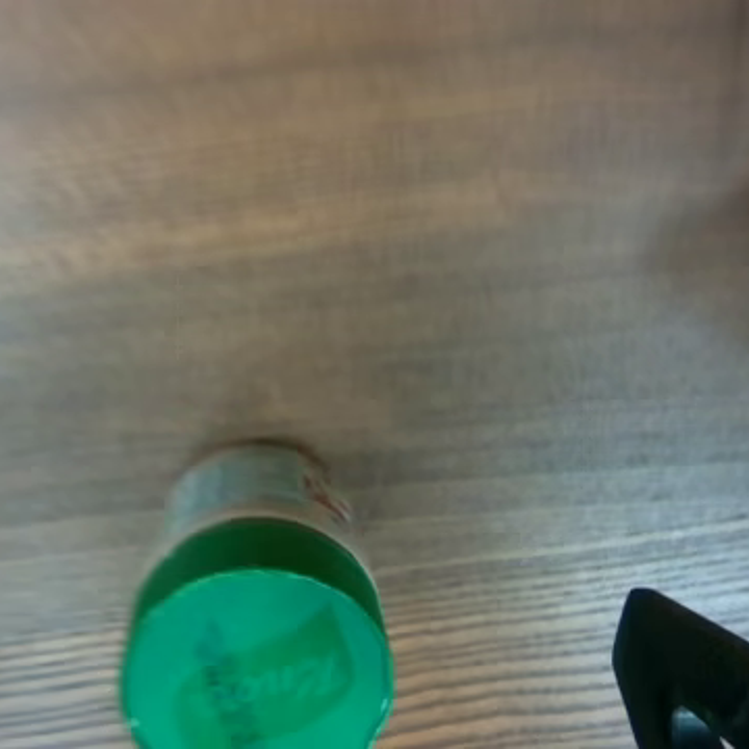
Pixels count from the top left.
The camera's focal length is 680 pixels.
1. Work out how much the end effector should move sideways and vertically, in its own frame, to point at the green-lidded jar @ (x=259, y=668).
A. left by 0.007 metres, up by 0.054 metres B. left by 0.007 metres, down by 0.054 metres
B
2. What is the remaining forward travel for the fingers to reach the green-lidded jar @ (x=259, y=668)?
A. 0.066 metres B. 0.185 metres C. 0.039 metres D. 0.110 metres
C
